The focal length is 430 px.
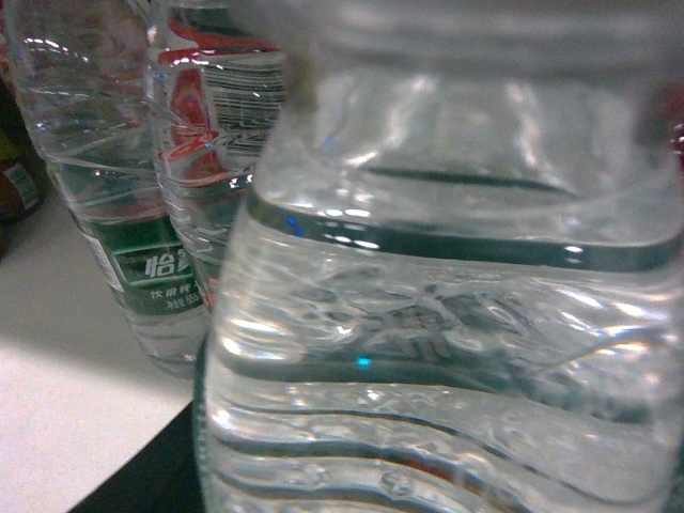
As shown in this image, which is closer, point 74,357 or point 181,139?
point 181,139

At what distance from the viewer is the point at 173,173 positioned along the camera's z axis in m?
0.138

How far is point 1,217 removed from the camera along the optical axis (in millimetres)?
331

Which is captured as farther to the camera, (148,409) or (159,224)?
(148,409)

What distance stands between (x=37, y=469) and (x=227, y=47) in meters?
0.221

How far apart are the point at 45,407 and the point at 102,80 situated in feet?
0.614

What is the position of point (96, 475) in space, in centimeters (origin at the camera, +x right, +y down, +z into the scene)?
(-12.3, 10.2, 20.7)

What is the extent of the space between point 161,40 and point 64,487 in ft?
0.679

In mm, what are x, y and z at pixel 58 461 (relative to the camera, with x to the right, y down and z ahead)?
(-145, 97, 212)

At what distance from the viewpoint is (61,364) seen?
254mm

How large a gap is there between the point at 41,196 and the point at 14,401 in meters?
0.213

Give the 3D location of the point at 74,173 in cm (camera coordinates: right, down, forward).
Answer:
(-10.5, -3.6, 16.2)

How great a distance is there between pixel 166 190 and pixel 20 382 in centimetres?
18.7

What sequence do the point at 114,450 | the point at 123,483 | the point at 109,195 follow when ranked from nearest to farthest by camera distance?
the point at 123,483
the point at 109,195
the point at 114,450

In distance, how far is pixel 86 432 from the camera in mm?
223

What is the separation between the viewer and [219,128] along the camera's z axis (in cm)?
12.7

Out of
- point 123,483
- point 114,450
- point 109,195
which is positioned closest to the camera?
point 123,483

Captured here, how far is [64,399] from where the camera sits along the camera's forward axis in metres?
0.237

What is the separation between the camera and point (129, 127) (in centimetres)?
14.9

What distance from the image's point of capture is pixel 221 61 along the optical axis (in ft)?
0.383

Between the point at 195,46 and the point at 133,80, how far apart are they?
4.1 centimetres

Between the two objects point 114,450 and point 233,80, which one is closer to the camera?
point 233,80

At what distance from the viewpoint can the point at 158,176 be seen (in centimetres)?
14.8
